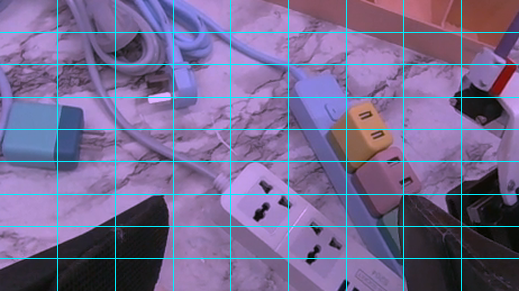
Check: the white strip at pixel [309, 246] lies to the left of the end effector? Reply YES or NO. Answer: NO
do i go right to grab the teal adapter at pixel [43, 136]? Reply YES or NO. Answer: NO
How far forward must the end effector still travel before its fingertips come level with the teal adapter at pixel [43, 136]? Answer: Approx. 13.4cm
